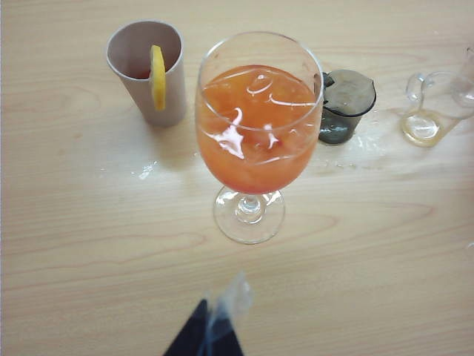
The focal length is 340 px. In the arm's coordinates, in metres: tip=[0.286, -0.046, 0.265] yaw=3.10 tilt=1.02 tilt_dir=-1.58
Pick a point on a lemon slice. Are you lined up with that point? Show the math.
Lemon slice: at (158, 77)
Where the gripper would land if it went straight down: (239, 351)
Offset right in the image ≈ -0.067 m
Offset up in the image ≈ 0.193 m
Image right, in the arm's axes = (cos(yaw), sin(yaw)) = (cos(3.10), sin(3.10)) = (-0.999, 0.042)
Image up, in the arm's axes = (-sin(yaw), cos(yaw)) = (-0.042, -0.999)
Move = offset right × image right + offset up × image up = -0.067 × (-0.999, 0.042) + 0.193 × (-0.042, -0.999) = (0.059, -0.196) m
New position = tip + move = (0.286, -0.046) + (0.059, -0.196) = (0.345, -0.242) m
Length of the move = √(0.059² + (-0.196)²) = 0.205 m
Lined up (within 0.02 m)? 0.205 ≥ 0.02, so no
